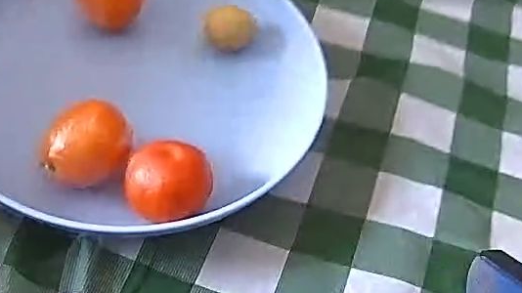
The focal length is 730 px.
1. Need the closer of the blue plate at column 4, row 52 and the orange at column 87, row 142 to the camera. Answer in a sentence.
Of the orange at column 87, row 142 and the blue plate at column 4, row 52, the one nearer the lens is the orange.
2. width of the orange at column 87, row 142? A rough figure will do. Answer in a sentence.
Edge to edge, the orange at column 87, row 142 spans 0.04m.
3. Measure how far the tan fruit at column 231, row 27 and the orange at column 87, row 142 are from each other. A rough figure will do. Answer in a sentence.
The segment joining the tan fruit at column 231, row 27 and the orange at column 87, row 142 has a length of 0.11m.
